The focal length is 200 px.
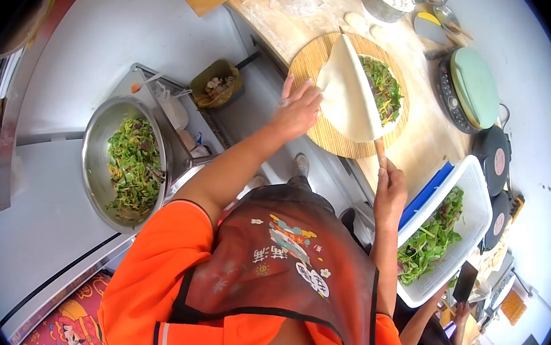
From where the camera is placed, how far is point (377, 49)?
1.514 ft

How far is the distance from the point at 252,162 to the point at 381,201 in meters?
0.270

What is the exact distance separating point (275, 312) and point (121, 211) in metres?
0.687

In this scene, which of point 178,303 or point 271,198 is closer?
point 178,303

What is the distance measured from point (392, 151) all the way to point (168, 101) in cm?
89.3

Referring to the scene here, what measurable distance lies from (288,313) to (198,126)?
1002 millimetres

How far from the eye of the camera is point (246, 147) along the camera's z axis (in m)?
0.403

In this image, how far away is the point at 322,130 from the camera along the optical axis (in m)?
0.501

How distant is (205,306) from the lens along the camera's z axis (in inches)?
5.94

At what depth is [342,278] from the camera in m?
0.255

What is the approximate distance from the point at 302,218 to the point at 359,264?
133 mm

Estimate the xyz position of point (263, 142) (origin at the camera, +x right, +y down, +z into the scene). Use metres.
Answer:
(-0.026, -0.062, 0.419)

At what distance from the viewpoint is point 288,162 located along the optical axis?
4.371ft

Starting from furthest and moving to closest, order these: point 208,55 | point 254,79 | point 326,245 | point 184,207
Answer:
point 254,79 > point 208,55 > point 326,245 > point 184,207

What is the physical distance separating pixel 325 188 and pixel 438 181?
1038 millimetres

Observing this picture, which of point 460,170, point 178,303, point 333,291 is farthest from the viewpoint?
point 460,170

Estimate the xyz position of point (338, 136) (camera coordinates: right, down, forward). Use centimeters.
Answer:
(16.4, -9.5, 50.5)

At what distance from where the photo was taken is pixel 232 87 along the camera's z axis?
40.07 inches

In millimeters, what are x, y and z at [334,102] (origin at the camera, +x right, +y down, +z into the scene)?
(146, -177, 470)

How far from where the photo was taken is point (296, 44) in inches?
18.97

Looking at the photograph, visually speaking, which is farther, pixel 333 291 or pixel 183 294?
pixel 333 291

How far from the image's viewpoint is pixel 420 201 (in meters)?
0.434

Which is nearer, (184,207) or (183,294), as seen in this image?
(183,294)
